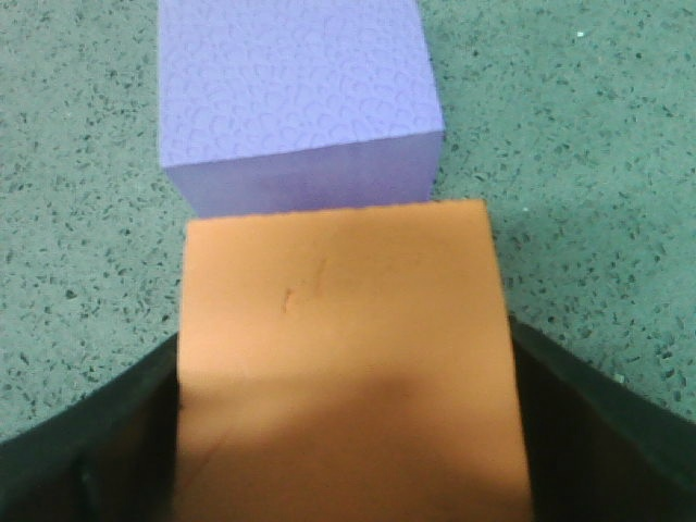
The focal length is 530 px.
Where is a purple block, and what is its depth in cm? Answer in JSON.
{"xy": [298, 103], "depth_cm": 11.5}
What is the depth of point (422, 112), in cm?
11.2
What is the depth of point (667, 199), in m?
0.166
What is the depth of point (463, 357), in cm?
9.0
